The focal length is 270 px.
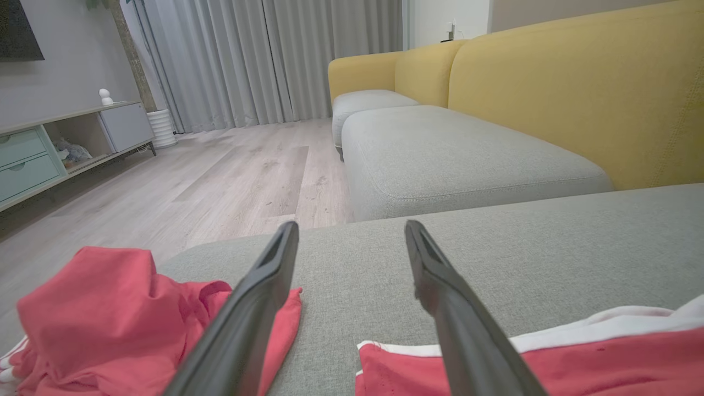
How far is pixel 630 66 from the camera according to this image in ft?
1.841

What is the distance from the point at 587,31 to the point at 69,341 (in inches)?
43.10

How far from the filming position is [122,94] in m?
2.502

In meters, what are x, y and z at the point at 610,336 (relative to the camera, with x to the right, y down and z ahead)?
(0.166, 0.082, 0.164)

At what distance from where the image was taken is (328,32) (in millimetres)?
3125

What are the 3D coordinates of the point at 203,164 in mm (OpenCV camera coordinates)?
(-1171, -353, 2091)

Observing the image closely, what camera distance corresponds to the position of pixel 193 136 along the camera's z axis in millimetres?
3232

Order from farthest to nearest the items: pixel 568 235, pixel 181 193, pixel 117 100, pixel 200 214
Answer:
pixel 117 100 > pixel 181 193 > pixel 200 214 > pixel 568 235

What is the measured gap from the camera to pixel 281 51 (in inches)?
124.49

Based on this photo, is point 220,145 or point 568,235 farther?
point 220,145

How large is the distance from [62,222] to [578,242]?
7.022ft

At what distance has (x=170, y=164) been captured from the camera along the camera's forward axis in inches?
85.57

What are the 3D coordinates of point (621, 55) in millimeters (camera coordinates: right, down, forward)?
(619, -355, 577)

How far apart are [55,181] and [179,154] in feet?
3.431

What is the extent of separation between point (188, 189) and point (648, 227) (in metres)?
1.920

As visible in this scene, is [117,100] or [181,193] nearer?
[181,193]

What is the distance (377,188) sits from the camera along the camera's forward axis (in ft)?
2.063

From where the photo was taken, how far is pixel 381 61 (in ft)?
8.367

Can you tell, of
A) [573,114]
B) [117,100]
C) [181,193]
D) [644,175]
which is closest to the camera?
[644,175]

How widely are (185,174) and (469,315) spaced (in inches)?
87.87

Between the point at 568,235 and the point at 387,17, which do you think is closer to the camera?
the point at 568,235

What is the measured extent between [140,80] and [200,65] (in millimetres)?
792

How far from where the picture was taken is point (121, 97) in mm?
2484
